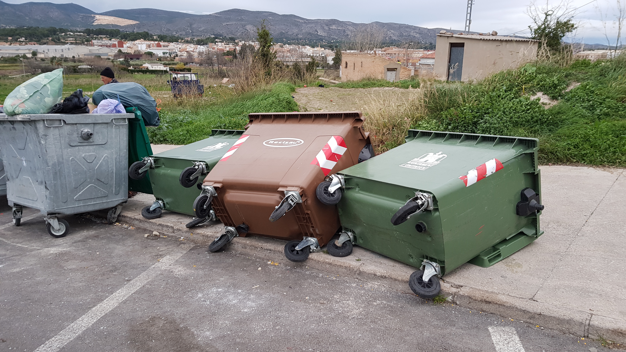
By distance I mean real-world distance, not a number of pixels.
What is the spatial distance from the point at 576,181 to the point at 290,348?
4672 millimetres

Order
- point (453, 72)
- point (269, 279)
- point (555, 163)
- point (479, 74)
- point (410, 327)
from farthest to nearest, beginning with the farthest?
point (453, 72)
point (479, 74)
point (555, 163)
point (269, 279)
point (410, 327)

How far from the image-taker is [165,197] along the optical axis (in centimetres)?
490

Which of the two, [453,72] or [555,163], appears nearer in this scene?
[555,163]

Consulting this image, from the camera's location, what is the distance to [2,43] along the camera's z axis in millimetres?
71812

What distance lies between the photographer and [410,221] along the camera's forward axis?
9.61 feet

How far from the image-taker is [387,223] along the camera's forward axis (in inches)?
123

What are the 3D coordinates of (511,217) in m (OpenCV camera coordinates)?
(1.66, 0.35, 3.34)

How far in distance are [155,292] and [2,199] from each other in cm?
495

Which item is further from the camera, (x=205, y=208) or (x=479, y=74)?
(x=479, y=74)

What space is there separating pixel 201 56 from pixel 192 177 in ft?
178

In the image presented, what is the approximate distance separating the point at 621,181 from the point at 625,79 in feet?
9.71

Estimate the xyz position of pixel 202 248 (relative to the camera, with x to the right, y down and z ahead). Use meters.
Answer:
(-1.15, 0.76, 4.20)

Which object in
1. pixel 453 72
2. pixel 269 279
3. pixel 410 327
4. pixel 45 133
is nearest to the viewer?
pixel 410 327

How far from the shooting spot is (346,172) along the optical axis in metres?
3.40

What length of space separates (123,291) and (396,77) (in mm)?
39031

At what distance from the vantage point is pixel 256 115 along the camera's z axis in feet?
14.5

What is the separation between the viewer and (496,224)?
3197mm

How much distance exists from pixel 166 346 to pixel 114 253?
197 centimetres

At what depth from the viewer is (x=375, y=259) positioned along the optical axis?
11.3 ft

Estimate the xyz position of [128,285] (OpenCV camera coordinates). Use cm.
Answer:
(-159, 94, 346)

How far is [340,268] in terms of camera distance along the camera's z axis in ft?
11.3

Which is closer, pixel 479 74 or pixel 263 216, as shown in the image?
pixel 263 216
